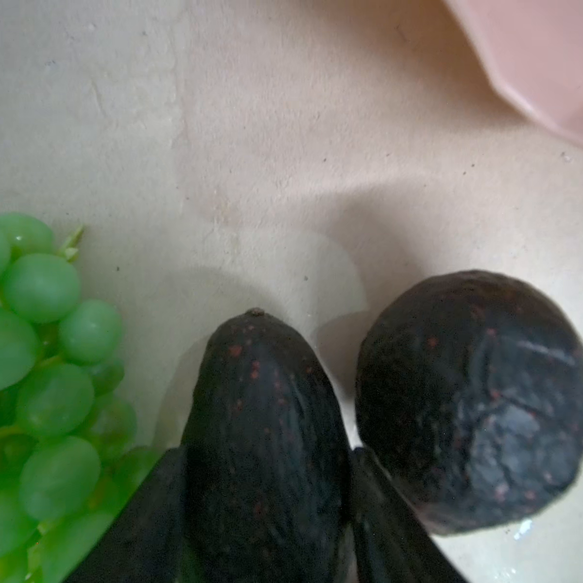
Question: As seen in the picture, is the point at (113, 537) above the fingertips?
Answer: No.

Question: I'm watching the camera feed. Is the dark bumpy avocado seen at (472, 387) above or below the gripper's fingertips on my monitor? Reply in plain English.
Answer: The dark bumpy avocado seen at (472, 387) appears above the gripper's fingertips in the image.

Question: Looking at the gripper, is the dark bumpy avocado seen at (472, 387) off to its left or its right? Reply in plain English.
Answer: The side of the gripper that the dark bumpy avocado seen at (472, 387) is on is the right.

